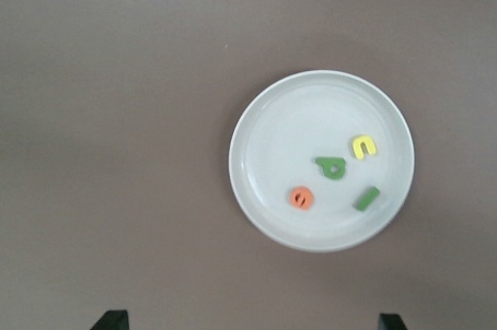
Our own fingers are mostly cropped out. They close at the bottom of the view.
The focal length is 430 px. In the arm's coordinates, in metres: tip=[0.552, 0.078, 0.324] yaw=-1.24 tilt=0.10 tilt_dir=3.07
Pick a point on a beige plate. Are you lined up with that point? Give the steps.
Beige plate: pixel (272, 140)
Spot straight below the gripper: (283, 163)
Gap right in the image: about -0.012 m
Gap up in the image: about 0.026 m
Image right, in the arm's axes = (cos(yaw), sin(yaw)) = (cos(-1.24), sin(-1.24)) = (0.325, -0.946)
Image up, in the arm's axes = (-sin(yaw), cos(yaw)) = (0.946, 0.325)
Move = gap right * image right + gap up * image up = -0.012 * (0.325, -0.946) + 0.026 * (0.946, 0.325) = (0.021, 0.020) m
Target = tip + move = (0.552, 0.078) + (0.021, 0.020) = (0.573, 0.098) m
Distance to move = sqrt(0.021^2 + 0.020^2) = 0.029 m
Lined up (within 0.02 m)? 0.029 >= 0.02, so no
